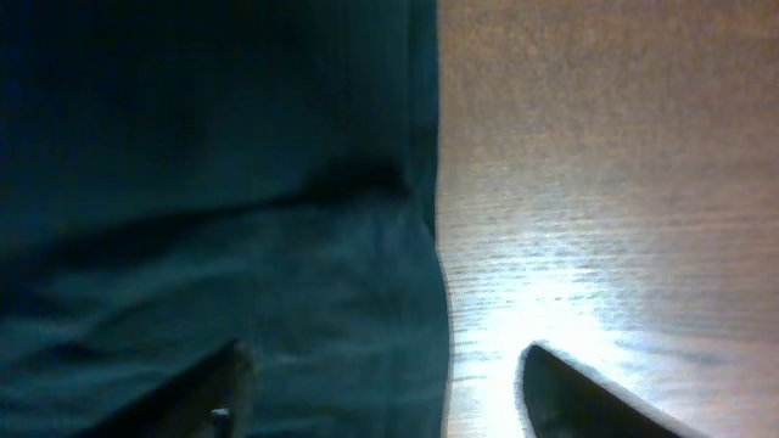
Estimate the straight-line distance from the gripper tips to the garment at 220,127. Round it.
Answer: That's about 10 cm.
